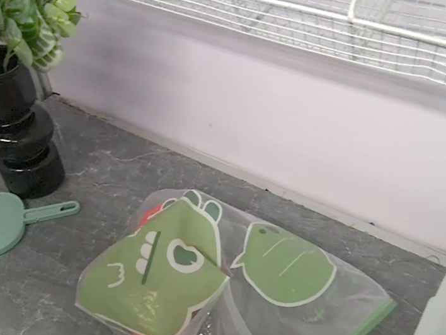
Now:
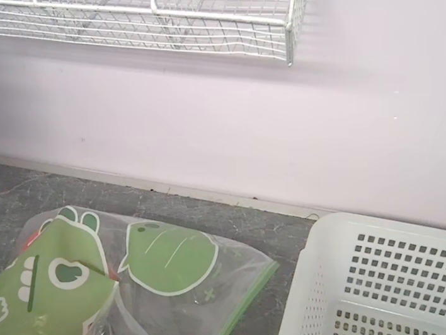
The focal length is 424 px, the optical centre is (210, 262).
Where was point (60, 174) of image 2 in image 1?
[181, 154]
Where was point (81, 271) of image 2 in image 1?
[196, 257]
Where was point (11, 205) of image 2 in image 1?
[132, 173]
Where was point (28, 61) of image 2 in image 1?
[180, 40]
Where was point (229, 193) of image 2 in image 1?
[348, 213]
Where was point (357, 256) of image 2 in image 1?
out of view
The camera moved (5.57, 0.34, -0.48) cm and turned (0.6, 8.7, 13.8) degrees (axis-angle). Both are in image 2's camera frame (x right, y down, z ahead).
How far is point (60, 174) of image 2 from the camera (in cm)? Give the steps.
In image 1: (181, 154)
Lens distortion: small, but non-square pixels can throw off triangulation
Depth ≈ 70.9 cm
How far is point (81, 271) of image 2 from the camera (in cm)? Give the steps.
In image 1: (196, 257)
Lens distortion: small
Without the rotation = (196, 257) rotated by (-0.6, -8.7, -13.8) degrees = (131, 273)
Disparity in x = 131 − 81 = 50 px
Pixels from centre = 131 − 210 = -79 px
Depth = (focal length × move right − pixels from centre × move ahead) / disparity = (424 × 5.57 − (-79) × (-0.48)) / 50 = (2361.68 − 37.92) / 50 = 2323.76 / 50 = 46.5 cm
